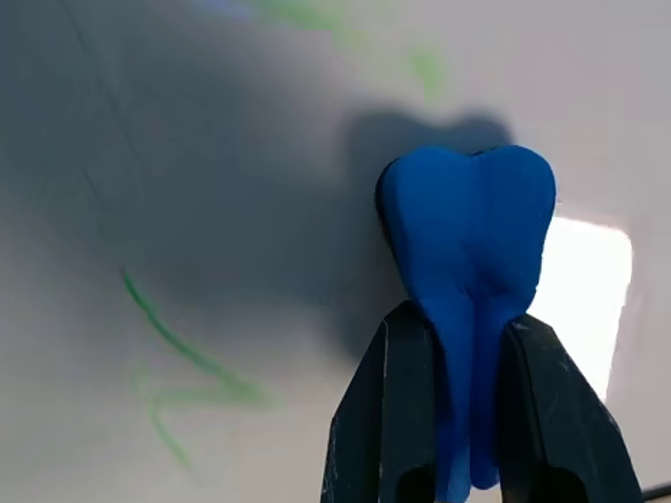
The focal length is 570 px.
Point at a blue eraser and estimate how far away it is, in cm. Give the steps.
Pixel: (467, 226)
Opposite edges: (465, 155), (471, 488)
Apparent span = √((471 − 465)² + (488 − 155)²) = 333 px
Physical span ≈ 6.8 cm
Distance from the camera = focal length × physical span ÷ apparent span = 570 × 6.8 ÷ 333 = 11.6 cm
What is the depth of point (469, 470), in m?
0.116
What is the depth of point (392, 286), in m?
0.142
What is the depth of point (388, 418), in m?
0.083
